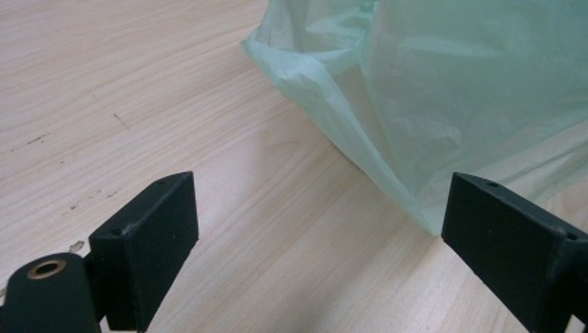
How much distance separates the camera from the surface at 75,160 in mm? Approximately 179 mm.
How much distance separates the camera from the surface at 52,71 in mm? Approximately 220 mm.
How much distance separates the camera from the surface at 548,312 in mm? Approximately 63 mm.
How much distance separates the camera from the surface at 212,68 in mm? Approximately 245 mm.
How much distance separates the camera from the surface at 94,68 in mm? Approximately 227 mm.
How much distance separates the camera from the surface at 146,258 in mm? Approximately 68 mm.
Tell me the distance from the camera to the surface at 147,203. (in mm) Approximately 75 mm.
